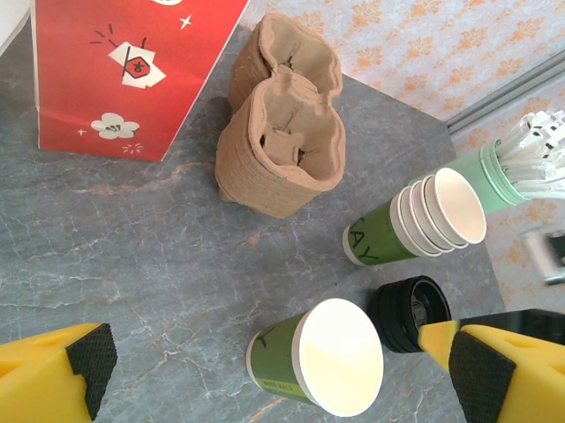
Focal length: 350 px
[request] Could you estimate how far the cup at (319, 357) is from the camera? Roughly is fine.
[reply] roughly 0.27 m
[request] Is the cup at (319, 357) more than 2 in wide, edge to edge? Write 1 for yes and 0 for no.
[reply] 1
